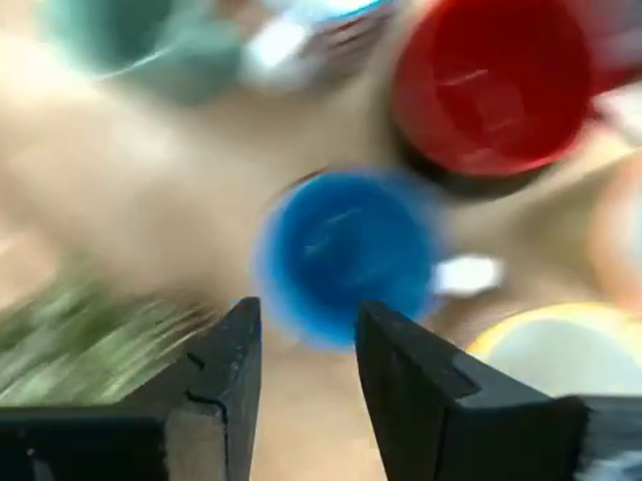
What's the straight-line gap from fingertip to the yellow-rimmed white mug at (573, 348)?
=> approx. 146mm
